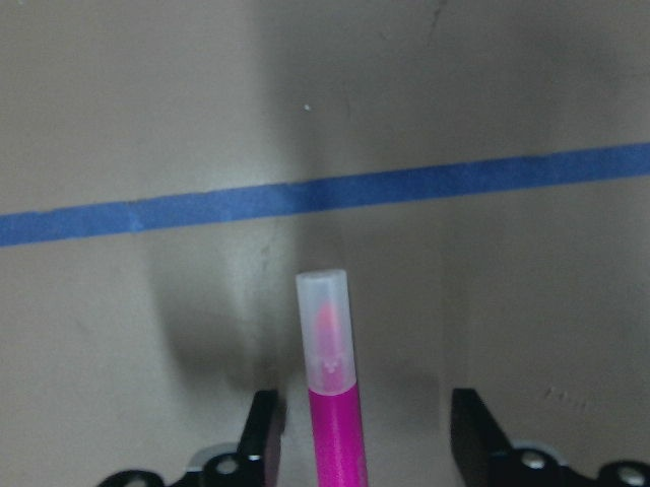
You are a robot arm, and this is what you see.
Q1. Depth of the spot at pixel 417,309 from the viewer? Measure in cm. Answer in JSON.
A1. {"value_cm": 15.3}

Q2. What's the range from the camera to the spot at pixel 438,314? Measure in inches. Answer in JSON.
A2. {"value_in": 6.0}

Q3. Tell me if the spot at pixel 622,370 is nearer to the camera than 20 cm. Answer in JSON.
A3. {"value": true}

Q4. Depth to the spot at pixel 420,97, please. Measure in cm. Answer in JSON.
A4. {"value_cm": 14.4}

